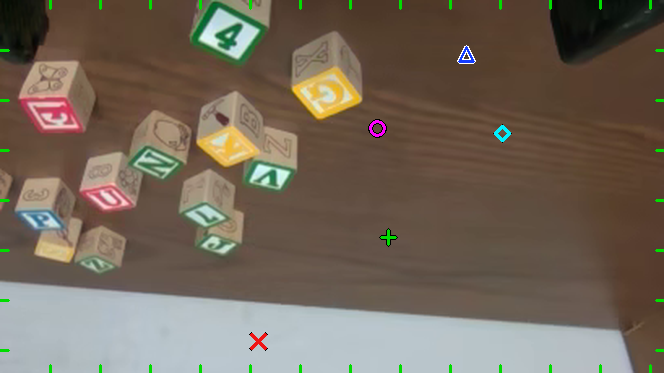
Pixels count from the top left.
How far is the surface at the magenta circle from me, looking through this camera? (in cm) 36.5 centimetres.
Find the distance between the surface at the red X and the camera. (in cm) 58.5 centimetres.
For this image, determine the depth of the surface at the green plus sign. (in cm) 48.8 centimetres.
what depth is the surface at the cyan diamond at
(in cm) 37.3 centimetres.
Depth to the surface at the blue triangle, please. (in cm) 31.4 centimetres.
